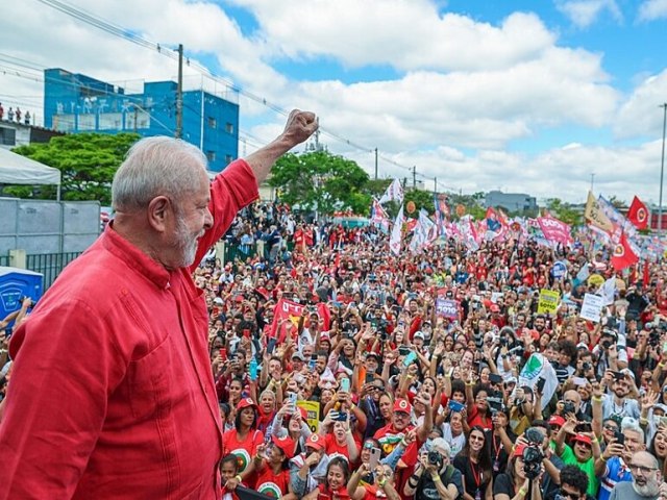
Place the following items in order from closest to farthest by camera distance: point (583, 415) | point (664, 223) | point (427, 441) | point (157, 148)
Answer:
point (157, 148)
point (427, 441)
point (583, 415)
point (664, 223)

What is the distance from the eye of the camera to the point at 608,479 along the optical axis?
189 inches

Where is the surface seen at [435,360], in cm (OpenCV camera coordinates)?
(137, 149, 734)

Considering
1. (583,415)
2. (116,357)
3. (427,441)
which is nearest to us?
(116,357)

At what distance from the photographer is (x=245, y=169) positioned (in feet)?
6.74

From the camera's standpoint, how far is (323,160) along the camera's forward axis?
1425 inches

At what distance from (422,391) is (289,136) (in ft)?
13.0

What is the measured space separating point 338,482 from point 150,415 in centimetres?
364

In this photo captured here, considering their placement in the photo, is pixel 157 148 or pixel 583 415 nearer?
pixel 157 148

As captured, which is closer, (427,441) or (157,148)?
(157,148)

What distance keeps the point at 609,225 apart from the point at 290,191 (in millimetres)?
22803

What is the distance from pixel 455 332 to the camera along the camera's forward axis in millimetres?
9336

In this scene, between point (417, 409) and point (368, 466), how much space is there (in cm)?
142

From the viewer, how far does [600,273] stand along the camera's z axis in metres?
17.7

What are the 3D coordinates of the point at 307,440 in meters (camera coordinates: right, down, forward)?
(-0.23, 1.72, 4.95)

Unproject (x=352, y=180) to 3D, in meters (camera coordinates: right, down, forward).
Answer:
(1.31, -4.71, 37.16)

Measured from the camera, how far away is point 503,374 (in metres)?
7.76

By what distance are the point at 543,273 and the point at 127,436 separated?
18151 mm

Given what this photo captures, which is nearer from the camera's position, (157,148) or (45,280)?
(157,148)

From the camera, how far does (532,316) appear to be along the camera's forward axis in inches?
445

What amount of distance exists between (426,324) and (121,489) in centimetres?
954

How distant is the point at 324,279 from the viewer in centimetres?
1480

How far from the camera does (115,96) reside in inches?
1881
